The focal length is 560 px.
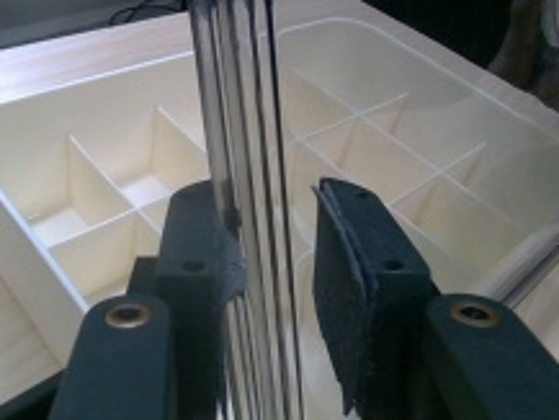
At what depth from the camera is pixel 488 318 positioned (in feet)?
0.25

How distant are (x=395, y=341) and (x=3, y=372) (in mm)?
210

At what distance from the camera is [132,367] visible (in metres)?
0.06

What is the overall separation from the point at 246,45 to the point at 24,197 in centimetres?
23.8

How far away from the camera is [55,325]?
21.9 cm

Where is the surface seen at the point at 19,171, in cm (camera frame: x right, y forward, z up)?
(-13.0, 26.7, 1.9)

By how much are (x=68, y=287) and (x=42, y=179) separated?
11.5 cm

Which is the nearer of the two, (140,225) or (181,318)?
(181,318)

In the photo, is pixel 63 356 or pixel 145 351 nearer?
pixel 145 351

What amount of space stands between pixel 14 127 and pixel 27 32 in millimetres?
1573

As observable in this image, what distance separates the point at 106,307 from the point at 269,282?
29mm

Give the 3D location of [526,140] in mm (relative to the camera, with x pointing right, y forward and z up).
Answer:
(97, 232, 28)

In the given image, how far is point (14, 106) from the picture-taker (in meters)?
0.25

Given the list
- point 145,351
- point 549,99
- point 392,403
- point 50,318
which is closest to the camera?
point 145,351

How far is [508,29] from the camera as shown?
20.6 cm

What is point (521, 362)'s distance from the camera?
0.219ft

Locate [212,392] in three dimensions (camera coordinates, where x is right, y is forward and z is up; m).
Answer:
(-0.010, 0.084, -0.027)

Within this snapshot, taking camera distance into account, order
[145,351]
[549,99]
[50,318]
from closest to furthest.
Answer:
1. [145,351]
2. [50,318]
3. [549,99]

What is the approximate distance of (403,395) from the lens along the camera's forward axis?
85 mm

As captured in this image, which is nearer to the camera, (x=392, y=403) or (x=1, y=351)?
(x=392, y=403)

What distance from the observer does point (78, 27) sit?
169.1 centimetres

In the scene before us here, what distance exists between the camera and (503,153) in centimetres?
21.9

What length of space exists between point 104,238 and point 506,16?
184 millimetres
